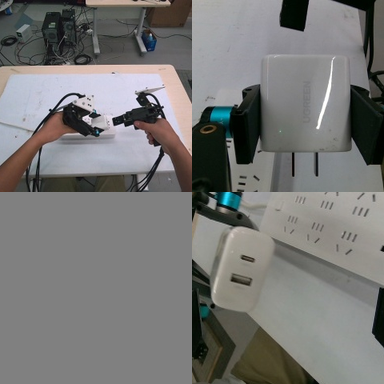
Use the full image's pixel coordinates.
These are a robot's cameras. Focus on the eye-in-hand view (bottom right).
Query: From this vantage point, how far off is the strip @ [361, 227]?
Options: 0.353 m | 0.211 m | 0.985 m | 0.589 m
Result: 0.211 m
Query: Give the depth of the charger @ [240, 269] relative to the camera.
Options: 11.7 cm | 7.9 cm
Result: 11.7 cm
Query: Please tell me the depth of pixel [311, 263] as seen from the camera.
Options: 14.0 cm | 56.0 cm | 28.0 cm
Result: 28.0 cm
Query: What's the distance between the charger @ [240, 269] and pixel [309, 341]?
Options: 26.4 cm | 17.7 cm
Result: 17.7 cm
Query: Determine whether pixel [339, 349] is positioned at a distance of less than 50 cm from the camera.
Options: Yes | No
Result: Yes
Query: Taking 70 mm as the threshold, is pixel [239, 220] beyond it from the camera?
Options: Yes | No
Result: Yes
